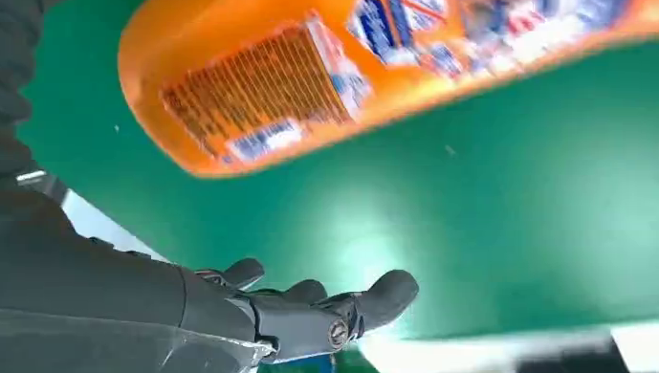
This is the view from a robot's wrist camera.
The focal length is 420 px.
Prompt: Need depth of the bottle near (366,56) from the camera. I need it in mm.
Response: 144 millimeters

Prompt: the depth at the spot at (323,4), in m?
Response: 0.132 meters

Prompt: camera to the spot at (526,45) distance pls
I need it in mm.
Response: 145 millimeters

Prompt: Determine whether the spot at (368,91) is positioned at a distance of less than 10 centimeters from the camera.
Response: nope

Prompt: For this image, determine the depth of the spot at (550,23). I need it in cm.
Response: 13.9 centimeters

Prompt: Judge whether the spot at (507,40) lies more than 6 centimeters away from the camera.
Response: yep

